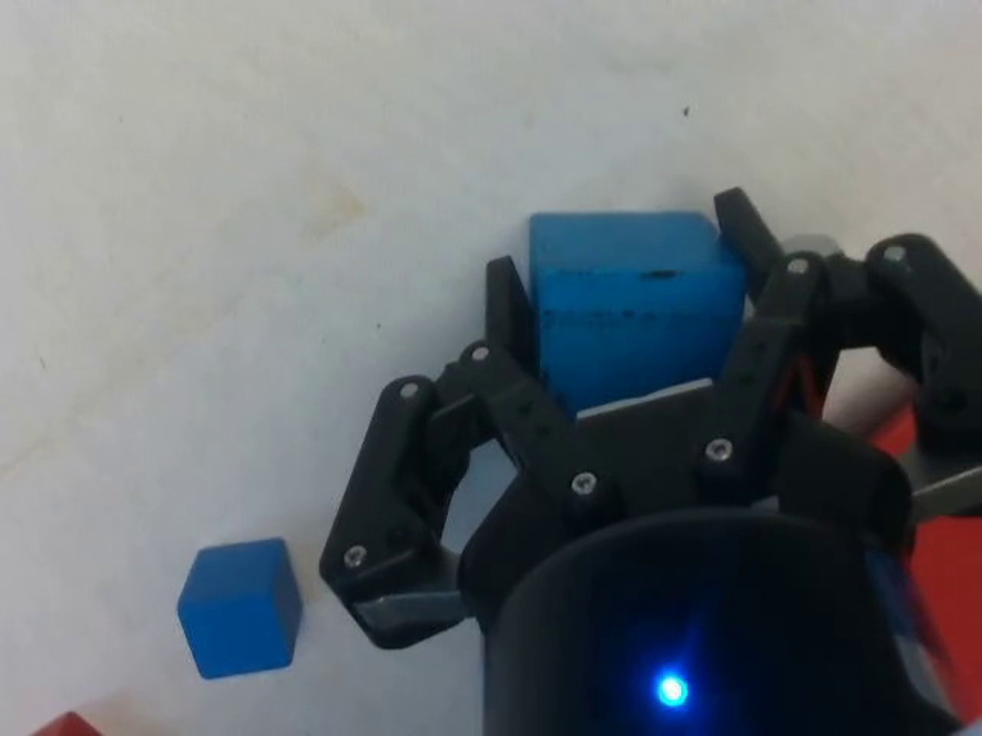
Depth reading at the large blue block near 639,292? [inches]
8.5 in

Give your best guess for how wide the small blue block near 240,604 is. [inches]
1.5 in

